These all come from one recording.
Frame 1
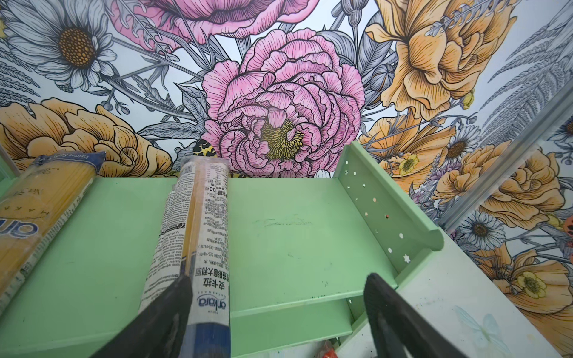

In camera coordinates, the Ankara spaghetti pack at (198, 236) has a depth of 212 mm.
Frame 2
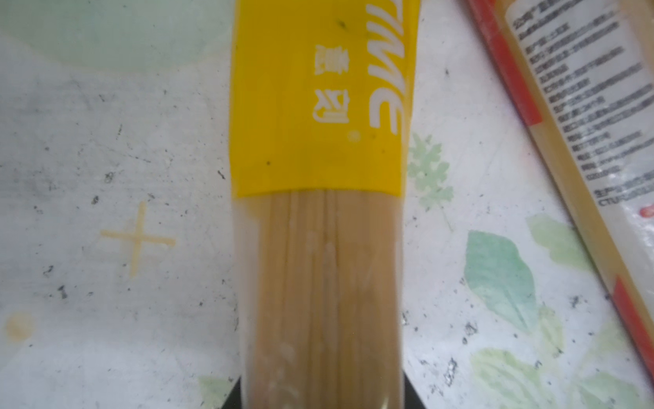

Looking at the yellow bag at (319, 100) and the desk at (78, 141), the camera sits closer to the yellow bag.
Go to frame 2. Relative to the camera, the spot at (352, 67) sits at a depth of 73 mm.
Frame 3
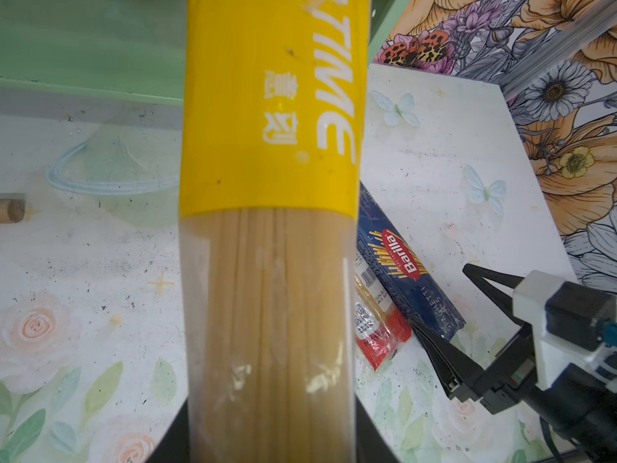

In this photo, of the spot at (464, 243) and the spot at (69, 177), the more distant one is the spot at (464, 243).
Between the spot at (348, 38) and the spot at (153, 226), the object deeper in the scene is the spot at (153, 226).
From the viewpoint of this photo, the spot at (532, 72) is 731 mm away.
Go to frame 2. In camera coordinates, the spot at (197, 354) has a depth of 122 mm.
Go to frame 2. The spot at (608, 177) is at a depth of 109 mm.
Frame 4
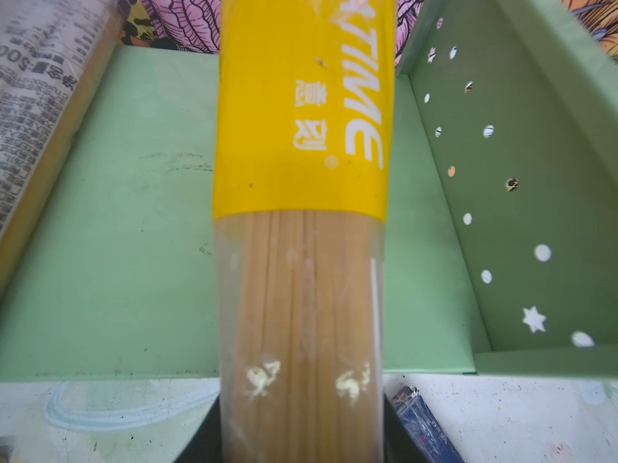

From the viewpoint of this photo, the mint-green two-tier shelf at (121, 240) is 123 mm away.
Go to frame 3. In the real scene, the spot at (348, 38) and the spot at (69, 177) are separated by 416 mm, point to point.
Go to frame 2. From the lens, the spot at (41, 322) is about 117 mm away.
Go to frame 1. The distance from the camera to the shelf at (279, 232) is 277 mm.
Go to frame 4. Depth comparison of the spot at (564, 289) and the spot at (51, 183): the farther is the spot at (51, 183).
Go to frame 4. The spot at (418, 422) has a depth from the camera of 323 mm.
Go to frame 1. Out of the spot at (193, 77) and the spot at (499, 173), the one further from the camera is the spot at (499, 173).
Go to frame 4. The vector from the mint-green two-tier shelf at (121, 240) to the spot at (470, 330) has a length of 172 mm.
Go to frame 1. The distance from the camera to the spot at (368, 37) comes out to 351 mm.
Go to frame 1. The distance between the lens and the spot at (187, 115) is 364 mm.
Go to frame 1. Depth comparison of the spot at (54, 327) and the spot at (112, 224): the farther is the spot at (112, 224).
